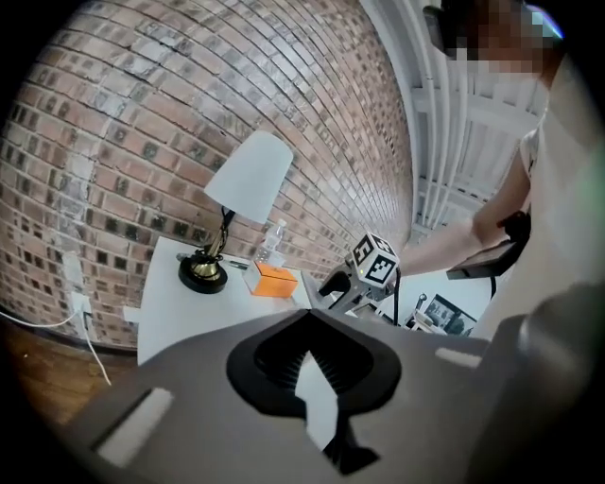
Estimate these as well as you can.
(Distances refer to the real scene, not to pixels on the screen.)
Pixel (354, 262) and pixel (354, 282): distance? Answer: 0.043 m
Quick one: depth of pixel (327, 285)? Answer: 0.349 m
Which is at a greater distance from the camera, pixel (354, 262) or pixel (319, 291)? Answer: pixel (319, 291)
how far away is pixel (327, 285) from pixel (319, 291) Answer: 0.033 m
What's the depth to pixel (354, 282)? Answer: 0.281 m
